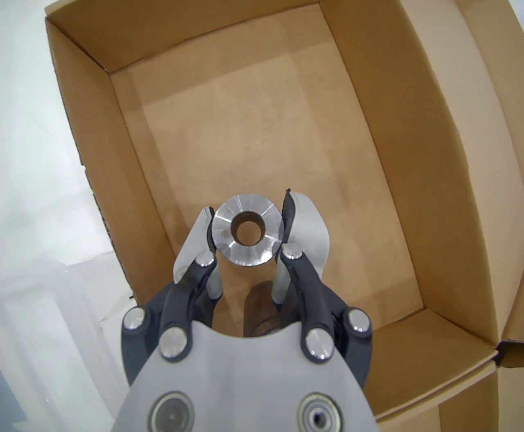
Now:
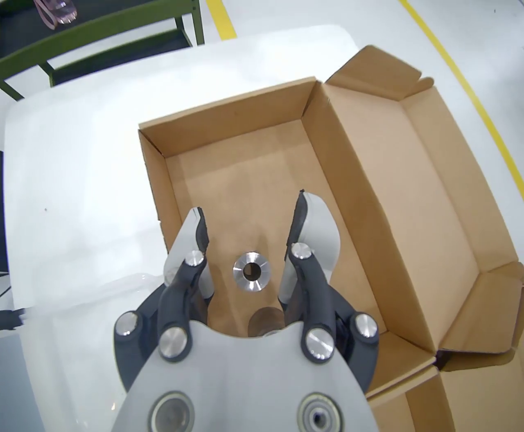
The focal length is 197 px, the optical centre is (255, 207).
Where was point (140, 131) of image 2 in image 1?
[49, 21]
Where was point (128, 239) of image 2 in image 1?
[74, 197]
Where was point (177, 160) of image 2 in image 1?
[128, 76]
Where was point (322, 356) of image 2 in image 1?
on the gripper
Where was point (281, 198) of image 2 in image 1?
[289, 130]
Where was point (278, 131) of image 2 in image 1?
[283, 22]
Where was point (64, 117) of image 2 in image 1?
out of view
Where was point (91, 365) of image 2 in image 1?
[59, 352]
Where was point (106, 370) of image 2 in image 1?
[76, 358]
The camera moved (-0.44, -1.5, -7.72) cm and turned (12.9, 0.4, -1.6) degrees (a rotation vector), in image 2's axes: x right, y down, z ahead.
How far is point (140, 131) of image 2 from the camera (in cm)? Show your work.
Match in image 1: (49, 21)
Lens distortion: too large to triangulate
Depth ≈ 20.5 cm
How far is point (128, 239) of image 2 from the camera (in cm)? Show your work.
Match in image 1: (74, 197)
Lens distortion: too large to triangulate
Depth ≈ 24.6 cm
